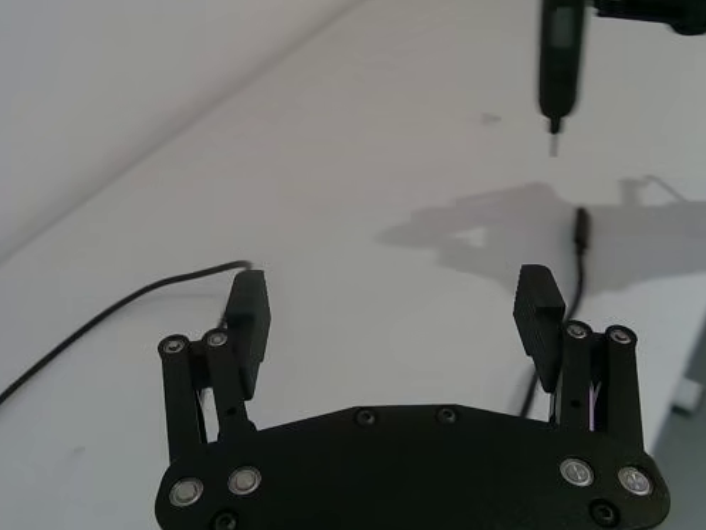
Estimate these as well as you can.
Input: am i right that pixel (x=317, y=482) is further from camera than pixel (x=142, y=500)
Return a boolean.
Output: False
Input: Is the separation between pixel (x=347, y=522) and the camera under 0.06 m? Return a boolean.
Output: False
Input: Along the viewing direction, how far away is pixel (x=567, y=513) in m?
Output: 0.10
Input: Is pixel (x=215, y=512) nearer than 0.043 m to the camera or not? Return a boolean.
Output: False
